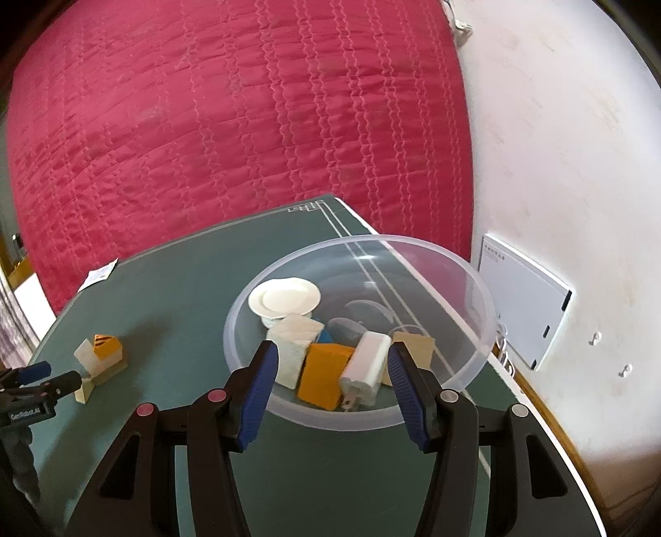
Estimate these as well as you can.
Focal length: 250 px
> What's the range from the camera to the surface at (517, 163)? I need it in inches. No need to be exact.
21
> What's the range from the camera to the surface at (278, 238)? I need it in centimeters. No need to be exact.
44
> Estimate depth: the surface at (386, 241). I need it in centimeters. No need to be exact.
29
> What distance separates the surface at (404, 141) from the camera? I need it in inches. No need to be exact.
25
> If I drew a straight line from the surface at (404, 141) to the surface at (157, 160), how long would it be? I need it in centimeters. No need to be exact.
68
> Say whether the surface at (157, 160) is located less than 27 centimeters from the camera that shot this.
No.
